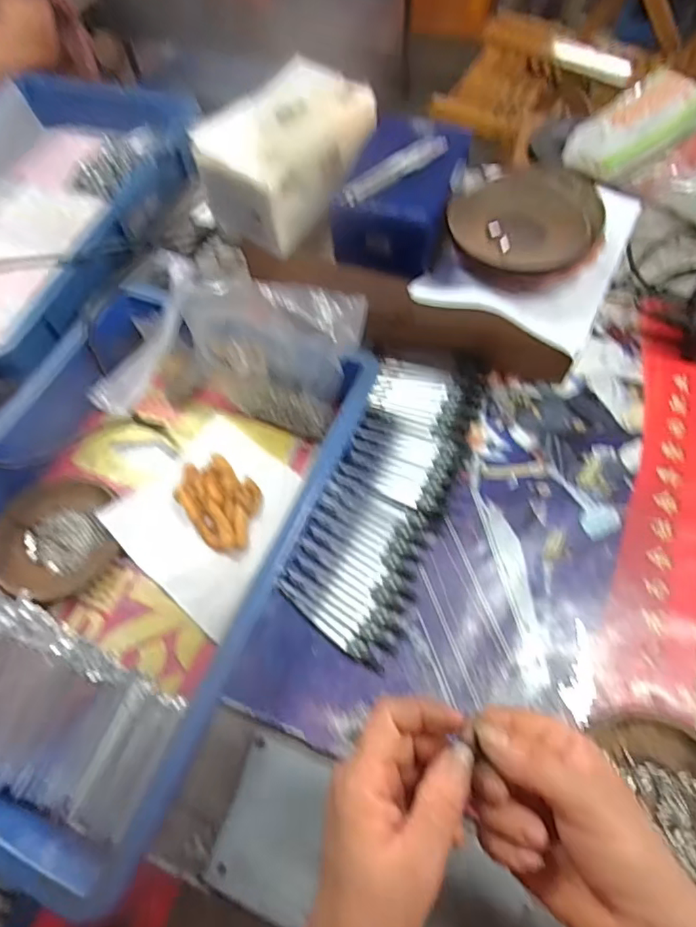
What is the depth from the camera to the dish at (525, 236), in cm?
47.5
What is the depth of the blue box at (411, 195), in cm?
49.8
